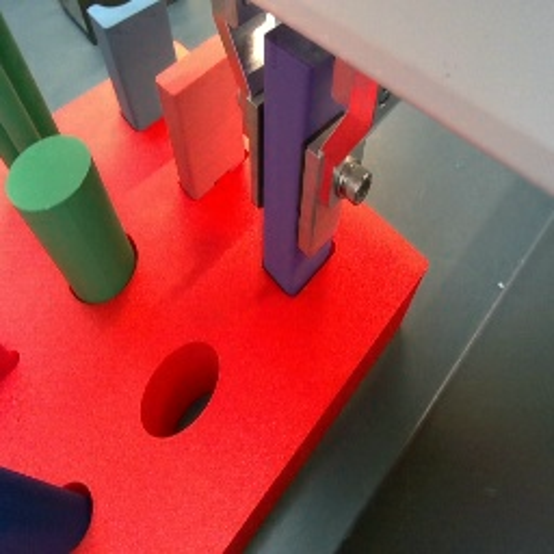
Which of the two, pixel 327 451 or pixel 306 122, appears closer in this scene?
pixel 306 122

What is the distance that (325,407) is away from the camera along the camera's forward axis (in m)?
0.142

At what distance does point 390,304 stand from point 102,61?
0.342 metres

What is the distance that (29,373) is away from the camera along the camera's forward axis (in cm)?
15.1

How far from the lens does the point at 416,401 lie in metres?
0.191

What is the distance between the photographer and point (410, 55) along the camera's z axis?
0.202ft

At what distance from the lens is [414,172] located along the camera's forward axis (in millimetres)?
266

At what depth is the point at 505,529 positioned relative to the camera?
0.101 meters

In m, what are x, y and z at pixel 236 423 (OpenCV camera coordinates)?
(-0.014, 0.045, 0.140)

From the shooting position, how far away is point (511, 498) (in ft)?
0.348

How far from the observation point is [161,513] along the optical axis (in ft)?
0.416

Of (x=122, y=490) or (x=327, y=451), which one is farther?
(x=327, y=451)

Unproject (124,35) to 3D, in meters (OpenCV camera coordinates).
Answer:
(-0.081, -0.101, 0.185)

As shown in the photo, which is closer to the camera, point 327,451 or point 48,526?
point 48,526

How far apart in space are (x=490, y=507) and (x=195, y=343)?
121mm

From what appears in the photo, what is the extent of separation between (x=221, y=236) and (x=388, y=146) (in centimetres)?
17.1

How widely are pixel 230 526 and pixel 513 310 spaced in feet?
0.571

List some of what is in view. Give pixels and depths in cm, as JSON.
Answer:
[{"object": "dark-blue block", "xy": [37, 518], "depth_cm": 10.2}, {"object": "green peg", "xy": [76, 219], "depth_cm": 13.3}, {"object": "board", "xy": [325, 349], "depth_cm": 15.3}, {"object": "salmon-red block", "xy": [202, 120], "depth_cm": 16.8}]
